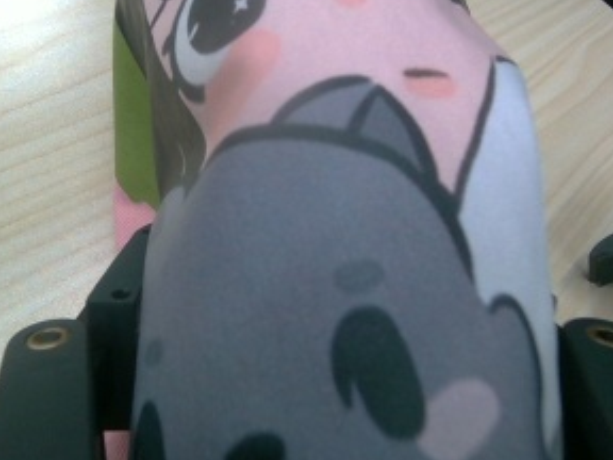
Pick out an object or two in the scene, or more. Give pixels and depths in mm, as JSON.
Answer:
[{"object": "pink printed cloth", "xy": [337, 231], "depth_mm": 56}]

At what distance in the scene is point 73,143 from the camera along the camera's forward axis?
0.136 meters

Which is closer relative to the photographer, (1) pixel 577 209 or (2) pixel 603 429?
(2) pixel 603 429

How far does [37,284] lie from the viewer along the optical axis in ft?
0.378

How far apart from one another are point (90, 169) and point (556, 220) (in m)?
0.171

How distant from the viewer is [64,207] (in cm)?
12.6

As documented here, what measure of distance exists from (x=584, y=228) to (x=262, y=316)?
0.584 feet

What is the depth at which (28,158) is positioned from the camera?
12.9 centimetres

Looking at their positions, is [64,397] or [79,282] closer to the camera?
[64,397]

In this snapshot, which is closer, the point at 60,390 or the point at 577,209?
the point at 60,390

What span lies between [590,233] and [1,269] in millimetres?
206

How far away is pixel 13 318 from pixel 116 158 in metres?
0.053

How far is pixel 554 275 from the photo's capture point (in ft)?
0.576

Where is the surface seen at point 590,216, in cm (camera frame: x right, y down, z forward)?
(11.2, -0.6, 19.6)

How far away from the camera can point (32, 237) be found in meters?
0.120

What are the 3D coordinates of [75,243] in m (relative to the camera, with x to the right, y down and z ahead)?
(-0.065, 0.004, 0.123)

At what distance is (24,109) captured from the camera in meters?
0.135

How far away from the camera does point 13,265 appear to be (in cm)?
11.5
